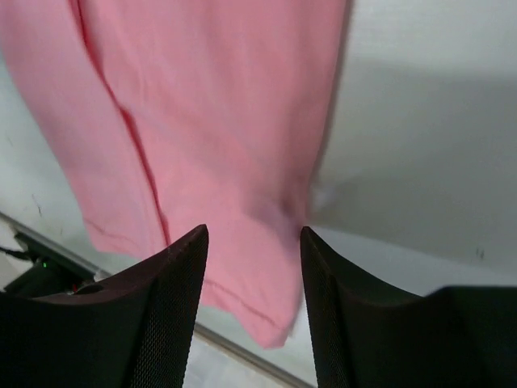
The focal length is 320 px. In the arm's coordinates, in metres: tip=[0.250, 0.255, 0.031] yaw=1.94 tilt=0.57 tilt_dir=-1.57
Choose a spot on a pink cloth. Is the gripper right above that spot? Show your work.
Pink cloth: pixel (178, 111)
Going straight down, the gripper lands at: (271, 211)
Error right in the image ≈ -0.051 m
Error up in the image ≈ 0.043 m
Image right, in the arm's axes = (cos(yaw), sin(yaw)) = (cos(1.94), sin(1.94)) = (-0.361, 0.933)
Image up, in the arm's axes = (-sin(yaw), cos(yaw)) = (-0.933, -0.361)
Move = error right * image right + error up * image up = -0.051 * (-0.361, 0.933) + 0.043 * (-0.933, -0.361) = (-0.022, -0.063) m
New position = tip + move = (0.250, 0.255) + (-0.022, -0.063) = (0.228, 0.192) m
Distance to move = sqrt((-0.022)^2 + (-0.063)^2) = 0.067 m
Lined up (within 0.02 m)? 0.067 >= 0.02, so no
